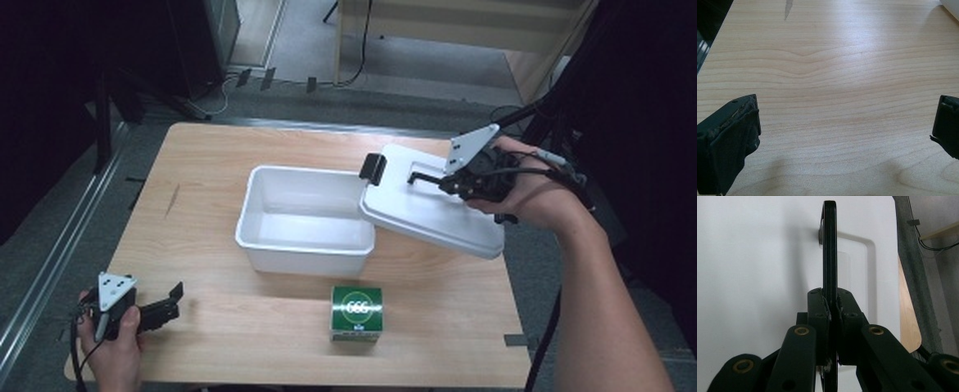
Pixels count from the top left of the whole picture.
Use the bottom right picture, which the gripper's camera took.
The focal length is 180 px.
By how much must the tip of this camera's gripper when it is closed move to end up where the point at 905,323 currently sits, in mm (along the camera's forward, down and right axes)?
(327, 65, 184)

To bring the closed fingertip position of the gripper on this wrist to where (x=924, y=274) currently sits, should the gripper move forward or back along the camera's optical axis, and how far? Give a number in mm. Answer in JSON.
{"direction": "forward", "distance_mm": 1369}

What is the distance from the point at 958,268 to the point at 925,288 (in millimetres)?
511

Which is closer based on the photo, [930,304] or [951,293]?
[930,304]

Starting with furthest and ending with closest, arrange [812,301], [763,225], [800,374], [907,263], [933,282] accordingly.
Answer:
[933,282], [907,263], [763,225], [812,301], [800,374]

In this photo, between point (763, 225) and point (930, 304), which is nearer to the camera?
point (763, 225)

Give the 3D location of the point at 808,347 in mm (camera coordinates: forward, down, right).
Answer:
(62, 19, -7)

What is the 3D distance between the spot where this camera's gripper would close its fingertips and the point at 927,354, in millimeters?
1407

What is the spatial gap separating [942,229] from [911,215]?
267mm

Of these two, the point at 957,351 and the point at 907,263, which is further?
the point at 957,351

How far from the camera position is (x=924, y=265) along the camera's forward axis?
1.49m

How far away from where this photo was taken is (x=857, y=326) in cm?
7.8

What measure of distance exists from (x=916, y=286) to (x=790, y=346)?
1.53 m

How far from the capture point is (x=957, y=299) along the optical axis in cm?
166.3

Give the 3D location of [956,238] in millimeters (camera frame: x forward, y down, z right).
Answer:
(1733, -518, 1178)

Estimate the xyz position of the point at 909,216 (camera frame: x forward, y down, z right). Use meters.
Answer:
(1.467, -0.624, 0.646)

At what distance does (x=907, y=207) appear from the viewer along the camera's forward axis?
1.47 metres

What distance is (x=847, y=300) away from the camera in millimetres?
93

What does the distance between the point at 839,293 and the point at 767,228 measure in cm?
11.0

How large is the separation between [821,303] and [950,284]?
187.8cm

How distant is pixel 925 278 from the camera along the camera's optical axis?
148.2cm

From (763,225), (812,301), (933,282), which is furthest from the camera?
(933,282)

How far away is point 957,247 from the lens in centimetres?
173.9

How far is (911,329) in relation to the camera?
447 millimetres

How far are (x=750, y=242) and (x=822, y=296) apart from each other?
102 millimetres

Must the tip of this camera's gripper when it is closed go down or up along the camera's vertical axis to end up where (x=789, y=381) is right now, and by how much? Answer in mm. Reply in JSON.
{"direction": "down", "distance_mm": 18}

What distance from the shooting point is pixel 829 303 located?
0.10 meters
